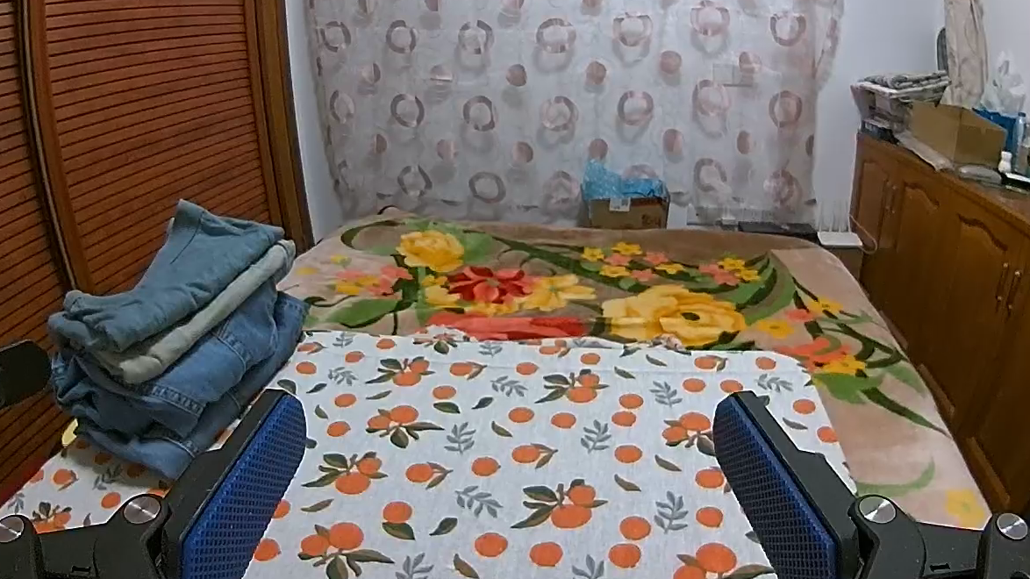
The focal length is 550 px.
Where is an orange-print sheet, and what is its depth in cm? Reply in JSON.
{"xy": [511, 578], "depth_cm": 28.6}
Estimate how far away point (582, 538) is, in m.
0.312
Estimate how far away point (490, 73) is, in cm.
213.1
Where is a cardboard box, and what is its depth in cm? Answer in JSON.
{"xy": [633, 210], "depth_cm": 194.8}
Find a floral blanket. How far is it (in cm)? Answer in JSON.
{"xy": [398, 273], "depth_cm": 132.4}
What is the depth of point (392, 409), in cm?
44.6
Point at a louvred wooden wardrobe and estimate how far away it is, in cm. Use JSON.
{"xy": [101, 44], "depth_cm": 79.7}
